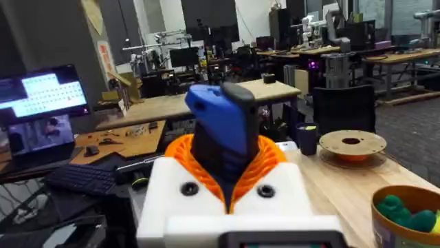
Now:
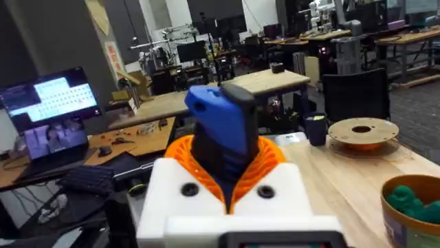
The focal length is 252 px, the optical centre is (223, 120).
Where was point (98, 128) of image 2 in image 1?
[85, 128]
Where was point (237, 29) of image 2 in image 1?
[230, 39]
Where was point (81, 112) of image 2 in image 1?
[69, 110]
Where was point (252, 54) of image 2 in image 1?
[244, 64]
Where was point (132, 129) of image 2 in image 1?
[121, 131]
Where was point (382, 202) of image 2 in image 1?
[372, 210]
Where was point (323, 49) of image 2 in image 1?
[312, 63]
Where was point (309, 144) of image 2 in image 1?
[300, 153]
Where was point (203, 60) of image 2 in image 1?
[196, 66]
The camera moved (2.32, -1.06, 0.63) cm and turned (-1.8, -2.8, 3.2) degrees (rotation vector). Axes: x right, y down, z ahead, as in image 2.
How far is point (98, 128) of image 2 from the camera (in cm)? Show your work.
Same point in image 1: (85, 128)
Lens distortion: small
Without the rotation = (85, 128) rotated by (1.8, 2.8, -3.2) degrees = (101, 127)
Disparity in x = 101 - 98 = 3 px, too small to triangulate
Depth ~ 224.4 cm
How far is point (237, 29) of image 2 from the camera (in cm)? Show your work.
Same point in image 1: (230, 39)
Lens distortion: small
Without the rotation = (230, 39) rotated by (1.8, 2.8, -3.2) degrees = (238, 29)
Disparity in x = 238 - 237 = 1 px, too small to triangulate
Depth ~ 619.0 cm
